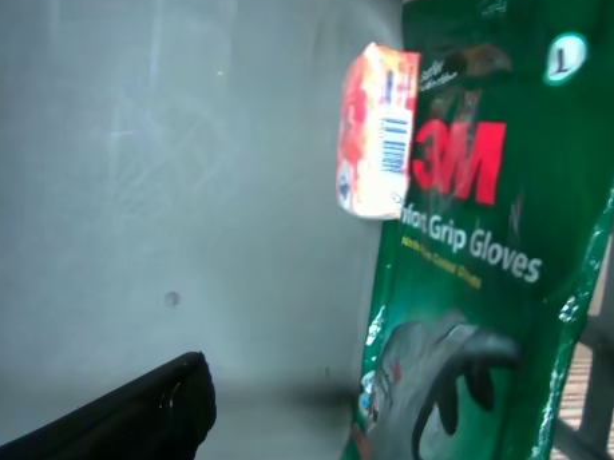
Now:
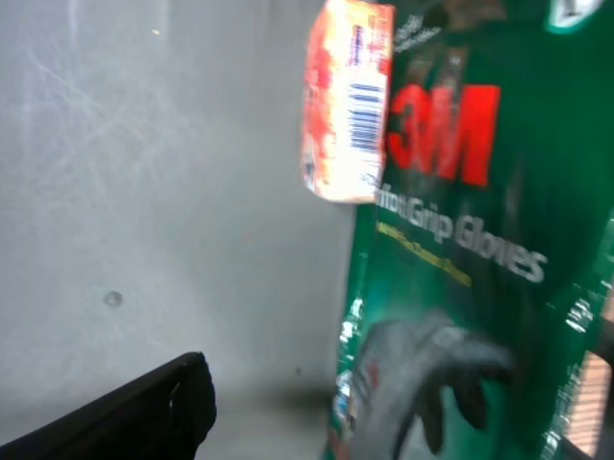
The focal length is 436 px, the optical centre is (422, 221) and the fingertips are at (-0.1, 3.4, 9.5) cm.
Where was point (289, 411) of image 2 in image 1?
[316, 408]
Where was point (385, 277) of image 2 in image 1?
[408, 284]
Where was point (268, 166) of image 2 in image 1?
[307, 187]
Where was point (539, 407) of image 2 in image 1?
[537, 388]
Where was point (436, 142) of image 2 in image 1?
[454, 168]
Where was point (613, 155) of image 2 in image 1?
[594, 182]
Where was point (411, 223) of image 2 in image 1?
[431, 237]
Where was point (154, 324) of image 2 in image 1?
[204, 322]
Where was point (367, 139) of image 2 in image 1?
[395, 165]
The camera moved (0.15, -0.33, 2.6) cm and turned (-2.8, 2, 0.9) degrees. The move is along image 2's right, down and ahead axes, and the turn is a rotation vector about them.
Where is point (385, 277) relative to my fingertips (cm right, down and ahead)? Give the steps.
In image 1: (408, 284)
Lens distortion: small
Corrected for the turn = (408, 284) rotated by (2.8, -2, -0.9) degrees = (394, 263)
Disparity in y = 263 - 277 = -14 px
Pixels from centre = 263 - 221 = 42 px
Depth = (focal length * move down - pixels from centre * move ahead) / disparity = (436 * (-0.33) - 42 * 2.6) / (-14) = (-143.88 - 109.2) / (-14) = -253.08 / (-14) = 18.1 cm
Right of the camera = (x - centre x) * depth / focal length = (385 - 422) * 18.1 / 436 = -1.5 cm
Down from the camera = (y - centre y) * depth / focal length = (277 - 221) * 18.1 / 436 = 2.3 cm
From the fingertips = (right, down, depth) - fingertips = (-1.5, 2.3, 18.1) - (-0.1, 3.4, 9.5) = (-1.4, -1.1, 8.6) cm
Between the fingers? no
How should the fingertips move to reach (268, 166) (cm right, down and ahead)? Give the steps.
In image 1: (307, 187)
Lens distortion: small
Corrected for the turn = (307, 187) rotated by (2.8, -2, -0.9) degrees = (289, 167)
Disparity in x = 289 - 268 = 21 px
Pixels from centre = 289 - 422 = -133 px
Depth = (focal length * move right - pixels from centre * move ahead) / disparity = (436 * 0.15 - (-133) * 2.6) / 21 = (65.4 - (-345.8)) / 21 = 411.2 / 21 = 19.6 cm
Right of the camera = (x - centre x) * depth / focal length = (268 - 422) * 19.6 / 436 = -6.9 cm
Down from the camera = (y - centre y) * depth / focal length = (166 - 221) * 19.6 / 436 = -2.5 cm
From the fingertips = (right, down, depth) - fingertips = (-6.9, -2.5, 19.6) - (-0.1, 3.4, 9.5) = (-6.8, -5.9, 10.1) cm
Between the fingers? no
